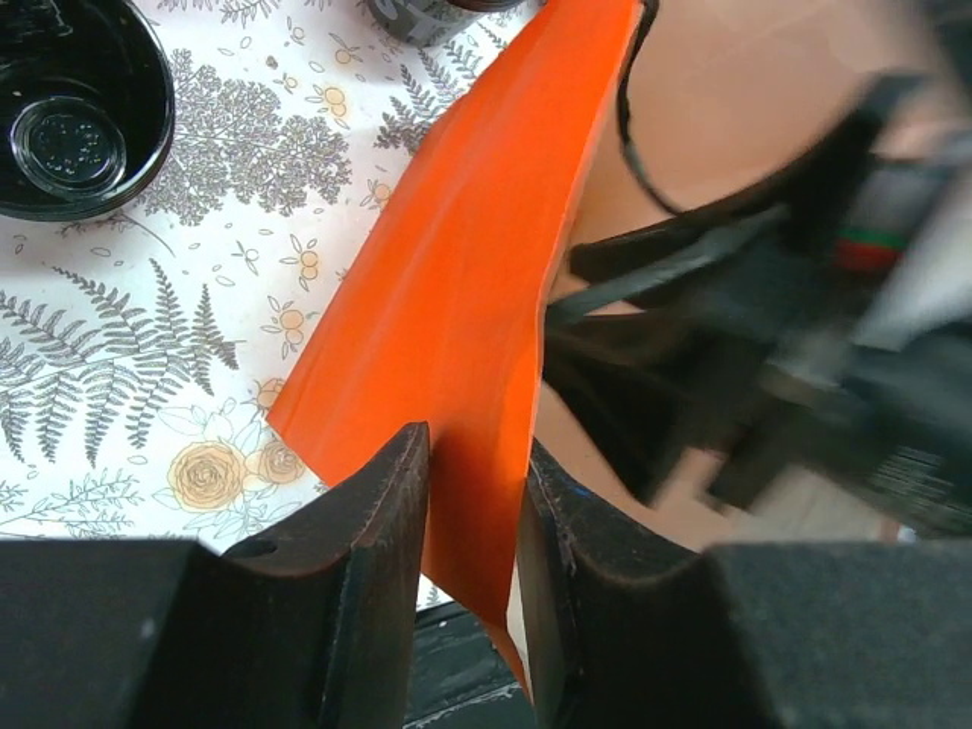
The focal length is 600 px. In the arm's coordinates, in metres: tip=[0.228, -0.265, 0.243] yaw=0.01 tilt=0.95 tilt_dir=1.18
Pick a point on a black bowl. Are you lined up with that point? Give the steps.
Black bowl: pixel (85, 84)
Spot straight below the gripper: (468, 442)
Offset right in the picture: about -0.095 m
Offset up in the picture: about 0.142 m
Picture right, in the arm's axes = (cos(yaw), sin(yaw)) = (cos(0.01), sin(0.01)) = (1.000, 0.010)
Picture up, in the arm's axes = (-sin(yaw), cos(yaw)) = (-0.010, 1.000)
Move = offset right * picture right + offset up * picture up = -0.095 * (1.000, 0.010) + 0.142 * (-0.010, 1.000) = (-0.096, 0.141) m
New position = tip + move = (0.228, -0.265) + (-0.096, 0.141) = (0.132, -0.124) m
Distance to move = sqrt((-0.096)^2 + 0.141^2) = 0.171 m
Lined up (within 0.02 m)? 0.171 >= 0.02, so no
